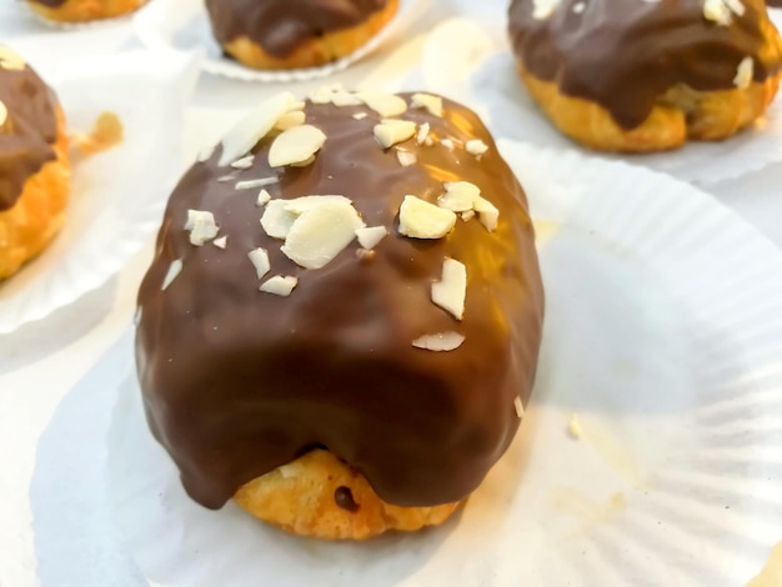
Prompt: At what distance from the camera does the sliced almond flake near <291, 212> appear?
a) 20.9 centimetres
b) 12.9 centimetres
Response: a)

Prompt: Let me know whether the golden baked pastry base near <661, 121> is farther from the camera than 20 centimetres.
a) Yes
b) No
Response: a)

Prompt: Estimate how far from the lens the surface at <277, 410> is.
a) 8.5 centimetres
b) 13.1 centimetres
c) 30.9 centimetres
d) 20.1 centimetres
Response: d)

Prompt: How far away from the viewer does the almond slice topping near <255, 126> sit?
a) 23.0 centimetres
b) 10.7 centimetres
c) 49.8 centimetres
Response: a)

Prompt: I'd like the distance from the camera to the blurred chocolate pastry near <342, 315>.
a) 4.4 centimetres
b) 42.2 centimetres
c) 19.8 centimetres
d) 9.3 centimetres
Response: c)

